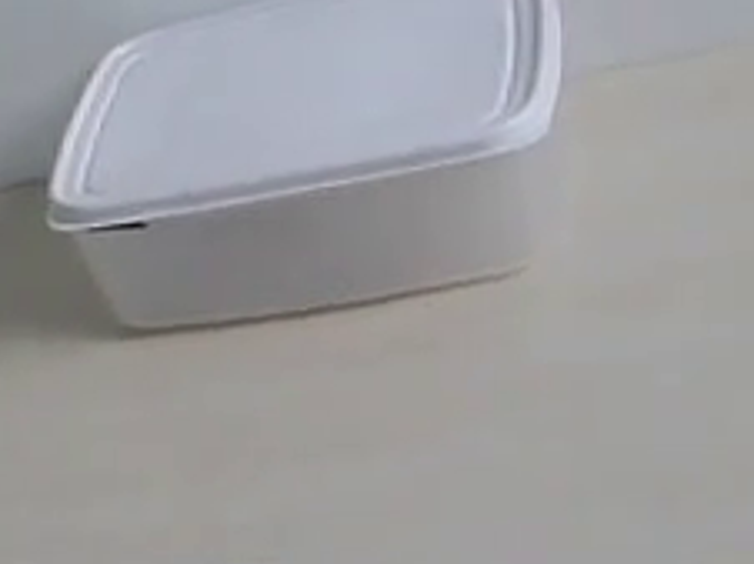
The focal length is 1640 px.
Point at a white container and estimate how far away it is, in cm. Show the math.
Pixel: (315, 148)
Opposite edges: (48, 203), (555, 105)
Size in pixels = √((555 - 48)² + (203 - 105)²) = 516 px
True size ≈ 18.7 cm
Distance = focal length · true size / size in pixels = 1640 · 18.7 / 516 = 59.4 cm
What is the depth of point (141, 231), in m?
0.593
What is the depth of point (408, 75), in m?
0.591
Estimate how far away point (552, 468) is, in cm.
50.5
